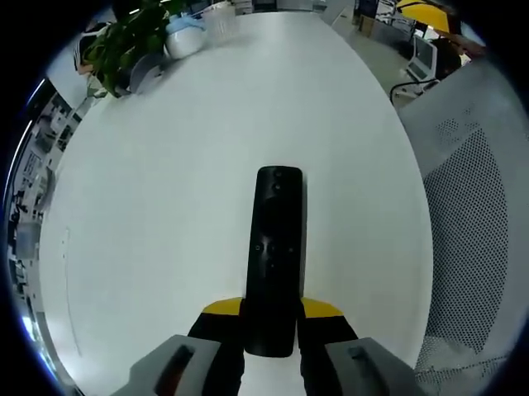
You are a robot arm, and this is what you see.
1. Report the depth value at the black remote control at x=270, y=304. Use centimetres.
10.5 centimetres
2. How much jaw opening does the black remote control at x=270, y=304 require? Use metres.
0.036 metres
